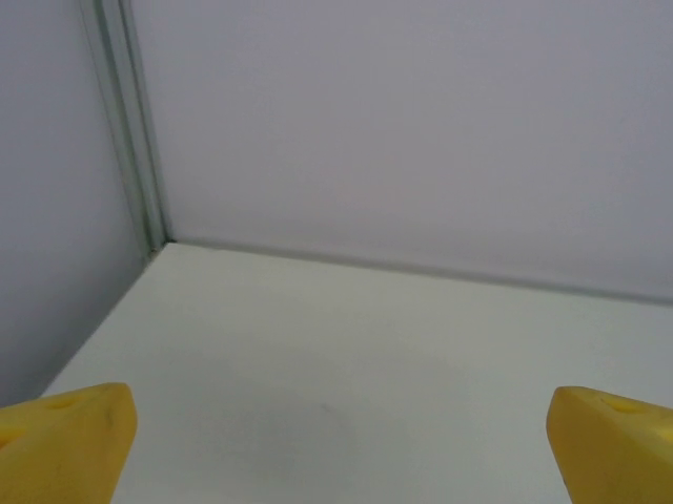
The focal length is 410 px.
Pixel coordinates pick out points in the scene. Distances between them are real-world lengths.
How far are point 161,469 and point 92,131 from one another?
336 mm

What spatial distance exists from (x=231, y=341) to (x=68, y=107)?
27.0 cm

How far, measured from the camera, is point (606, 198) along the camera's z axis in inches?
17.83

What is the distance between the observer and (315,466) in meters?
0.293

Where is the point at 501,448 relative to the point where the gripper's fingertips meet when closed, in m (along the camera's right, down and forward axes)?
(0.126, 0.116, 0.220)

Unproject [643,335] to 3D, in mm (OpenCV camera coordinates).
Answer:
(324, 87, 426)

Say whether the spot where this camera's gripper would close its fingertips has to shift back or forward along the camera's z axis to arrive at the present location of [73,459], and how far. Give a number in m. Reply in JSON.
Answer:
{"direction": "back", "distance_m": 0.018}

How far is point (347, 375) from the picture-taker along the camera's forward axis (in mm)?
362

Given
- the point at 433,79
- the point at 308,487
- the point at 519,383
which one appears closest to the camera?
the point at 308,487

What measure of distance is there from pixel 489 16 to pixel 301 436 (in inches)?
15.47

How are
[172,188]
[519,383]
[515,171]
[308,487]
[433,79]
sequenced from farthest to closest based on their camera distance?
1. [172,188]
2. [515,171]
3. [433,79]
4. [519,383]
5. [308,487]

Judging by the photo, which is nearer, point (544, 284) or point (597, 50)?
point (597, 50)

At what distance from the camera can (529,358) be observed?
1.280ft

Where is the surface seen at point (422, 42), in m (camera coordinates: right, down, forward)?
(0.084, -0.198, 0.387)

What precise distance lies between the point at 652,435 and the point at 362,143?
0.413 meters

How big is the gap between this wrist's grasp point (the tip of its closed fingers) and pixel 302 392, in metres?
0.266

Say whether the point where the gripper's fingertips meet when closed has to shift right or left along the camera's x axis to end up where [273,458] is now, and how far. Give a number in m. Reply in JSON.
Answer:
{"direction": "left", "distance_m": 0.045}

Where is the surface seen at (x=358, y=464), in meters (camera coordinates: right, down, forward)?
(0.018, 0.154, 0.296)

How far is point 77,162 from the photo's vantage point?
0.410m

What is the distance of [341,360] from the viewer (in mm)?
375

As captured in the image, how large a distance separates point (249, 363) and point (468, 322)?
22.4 cm

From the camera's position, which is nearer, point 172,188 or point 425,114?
point 425,114

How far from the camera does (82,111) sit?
0.405 metres

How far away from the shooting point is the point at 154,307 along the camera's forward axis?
16.35 inches

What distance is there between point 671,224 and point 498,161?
0.214 metres

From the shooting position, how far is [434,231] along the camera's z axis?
503 millimetres
